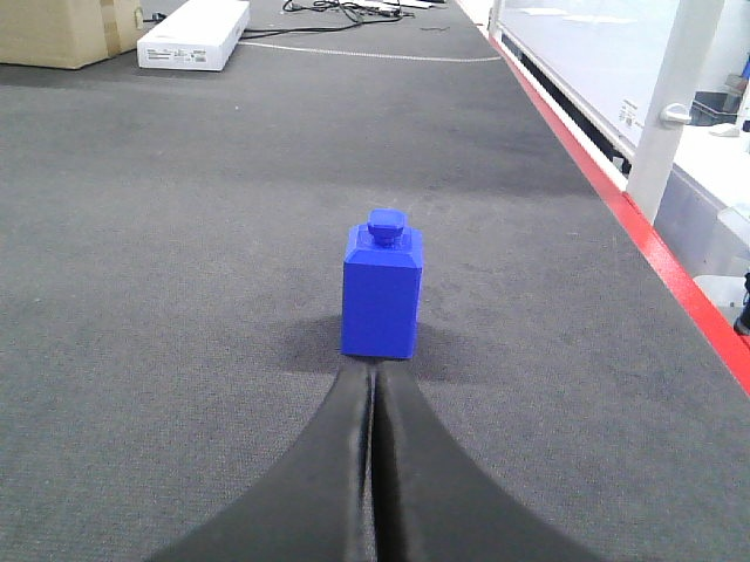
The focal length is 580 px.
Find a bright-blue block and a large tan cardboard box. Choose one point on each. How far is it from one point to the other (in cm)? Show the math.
Bright-blue block: pixel (383, 248), depth ≈ 34.3 cm
Large tan cardboard box: pixel (66, 34), depth ≈ 94.8 cm
Gap in the image plane ≈ 62.2 cm
Depth gap = 94.8 - 34.3 = 60.5 cm
Total distance = sqrt(gap in the image plane^2 + depth gap^2) = sqrt(62.2^2 + 60.5^2) = 86.8 cm
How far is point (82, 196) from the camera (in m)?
0.554
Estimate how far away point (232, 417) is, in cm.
32.3
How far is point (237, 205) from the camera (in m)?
0.562
